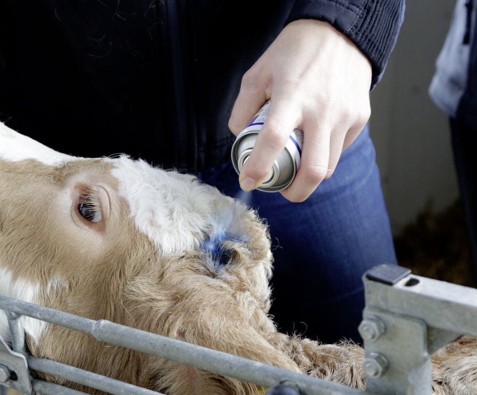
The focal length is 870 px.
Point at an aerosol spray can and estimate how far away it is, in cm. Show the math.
Position in the image: (281, 163)
Edges: (247, 126), (292, 181)
Span in the image = √((292 − 247)² + (181 − 126)²) = 71 px
Physical span ≈ 5.7 cm
Distance = focal length × physical span / span in the image = 870 × 5.7 / 71 = 69.8 cm
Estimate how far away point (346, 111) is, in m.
0.717
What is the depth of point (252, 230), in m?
0.844
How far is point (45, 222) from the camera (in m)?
0.799
